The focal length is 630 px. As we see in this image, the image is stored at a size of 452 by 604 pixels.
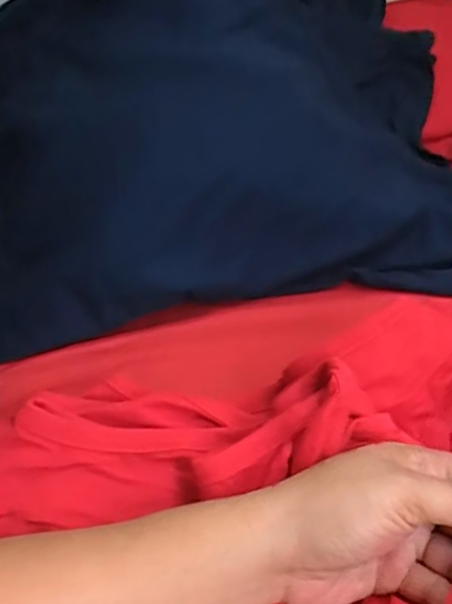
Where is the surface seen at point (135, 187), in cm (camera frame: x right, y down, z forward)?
(-6.8, -8.4, 47.4)

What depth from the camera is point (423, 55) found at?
2.226 feet

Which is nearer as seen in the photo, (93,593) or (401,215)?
(93,593)

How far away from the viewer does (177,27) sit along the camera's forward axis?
1.740 ft

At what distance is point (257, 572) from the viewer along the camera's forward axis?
29.5 cm

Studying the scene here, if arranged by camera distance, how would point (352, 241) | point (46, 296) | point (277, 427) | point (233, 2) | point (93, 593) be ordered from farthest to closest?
1. point (233, 2)
2. point (352, 241)
3. point (46, 296)
4. point (277, 427)
5. point (93, 593)

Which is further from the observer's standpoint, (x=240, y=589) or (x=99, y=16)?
(x=99, y=16)

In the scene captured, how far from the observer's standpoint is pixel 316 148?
1.758 ft

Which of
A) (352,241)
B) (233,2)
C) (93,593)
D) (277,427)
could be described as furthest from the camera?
(233,2)

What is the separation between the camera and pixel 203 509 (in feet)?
1.014

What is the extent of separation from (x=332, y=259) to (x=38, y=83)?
0.301m

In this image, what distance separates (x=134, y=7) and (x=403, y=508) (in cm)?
45.9

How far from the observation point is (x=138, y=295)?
47.6 cm

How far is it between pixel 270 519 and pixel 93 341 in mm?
227

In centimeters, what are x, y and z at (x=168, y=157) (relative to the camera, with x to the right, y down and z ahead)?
(-4.3, -10.6, 47.6)

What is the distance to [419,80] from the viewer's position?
2.204 feet

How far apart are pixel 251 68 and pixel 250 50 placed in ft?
0.079

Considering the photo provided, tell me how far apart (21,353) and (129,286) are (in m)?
0.097

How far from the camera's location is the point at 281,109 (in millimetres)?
537

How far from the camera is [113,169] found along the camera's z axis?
19.14 inches

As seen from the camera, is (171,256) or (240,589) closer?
(240,589)

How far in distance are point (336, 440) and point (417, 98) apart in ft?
1.441

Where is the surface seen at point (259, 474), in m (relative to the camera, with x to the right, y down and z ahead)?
(0.019, 0.098, 0.352)
